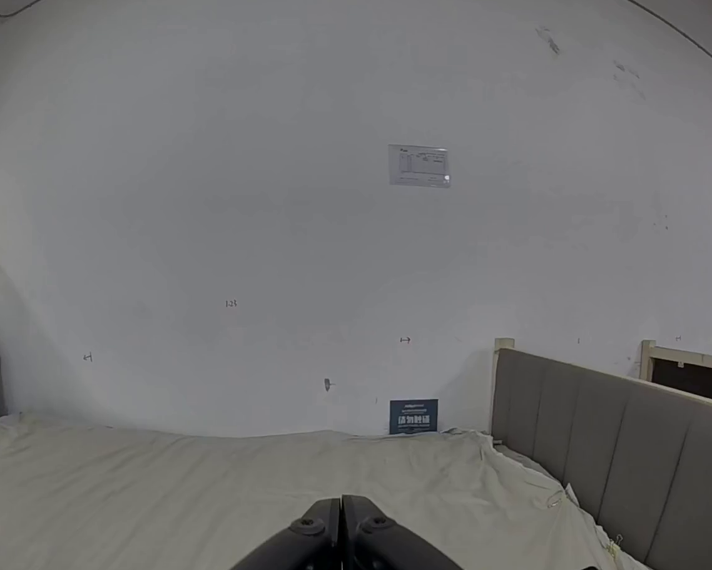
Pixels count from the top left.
<question>Please tell me whether point (434, 238) or point (490, 557) is farther from the camera. Reply in plain English.</question>
<answer>Point (434, 238).</answer>
<question>What distance separates point (183, 435) from the camera (metres)? Reply in plain English.</question>
<answer>Roughly 1.07 meters.</answer>
<question>Has point (90, 321) got more than 2.6 meters of space between it and the camera?</question>
<answer>No.</answer>
<question>Please report the distance between the lens and point (92, 90). [metres] Reply in plain English.</question>
<answer>Maybe 1.23 meters.</answer>
<question>How much distance separates the camera from point (390, 228) (metres)? Reply in plain English.</question>
<answer>Somewhere near 1.25 meters.</answer>
<question>Is point (590, 228) in excess of 2 meters from the lens?</question>
<answer>No.</answer>
<question>Give me the direct distance from point (390, 228) to point (590, 228). [metres] Reply in plain English.</question>
<answer>~0.87 meters</answer>
<question>Length of the straight line joining point (92, 90) and point (90, 321) (metres)? Reply in plain English.</question>
<answer>My estimate is 1.10 meters.</answer>
